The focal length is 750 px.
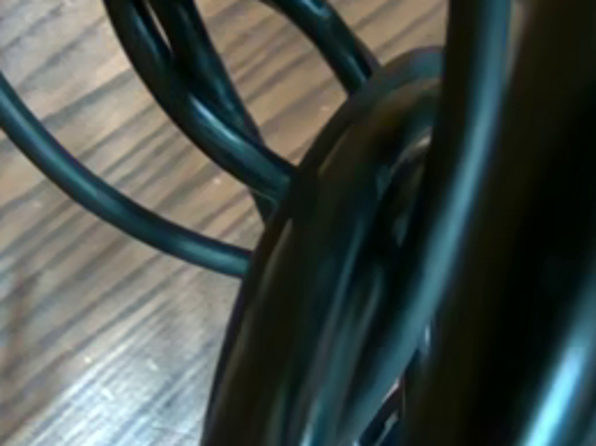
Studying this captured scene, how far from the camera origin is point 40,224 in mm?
164

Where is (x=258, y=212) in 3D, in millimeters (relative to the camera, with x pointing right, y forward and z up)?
(-11, 197, 3)

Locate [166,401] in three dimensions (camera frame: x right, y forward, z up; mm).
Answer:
(-32, 181, -44)

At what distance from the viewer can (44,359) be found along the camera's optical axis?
6.46 inches

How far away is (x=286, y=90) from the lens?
0.672 ft

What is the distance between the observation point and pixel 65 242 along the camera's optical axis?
168 mm

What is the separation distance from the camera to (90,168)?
0.561 ft

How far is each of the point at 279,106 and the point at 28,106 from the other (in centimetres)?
6.8

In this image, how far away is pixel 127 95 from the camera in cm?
17.8

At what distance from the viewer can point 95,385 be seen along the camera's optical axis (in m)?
0.171

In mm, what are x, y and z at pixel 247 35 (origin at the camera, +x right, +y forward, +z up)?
(-14, 198, 49)

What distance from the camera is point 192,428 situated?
0.184 m

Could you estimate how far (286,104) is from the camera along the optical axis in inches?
8.06
